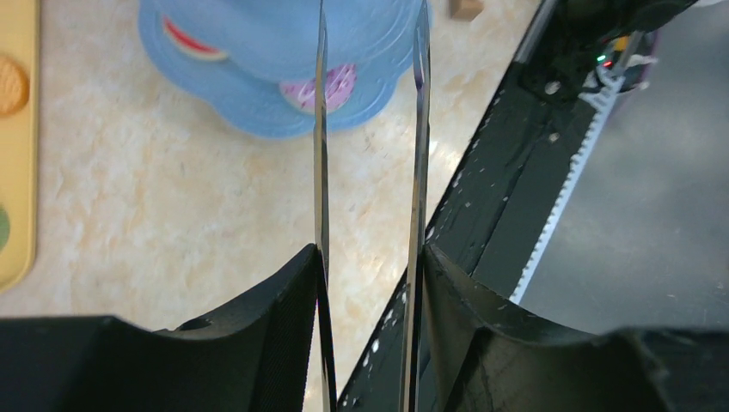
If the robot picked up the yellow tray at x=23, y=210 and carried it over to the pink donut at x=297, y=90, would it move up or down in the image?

Up.

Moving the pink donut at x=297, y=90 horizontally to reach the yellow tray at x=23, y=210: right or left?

Left.

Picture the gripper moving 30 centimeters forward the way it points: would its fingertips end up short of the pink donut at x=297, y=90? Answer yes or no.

No.

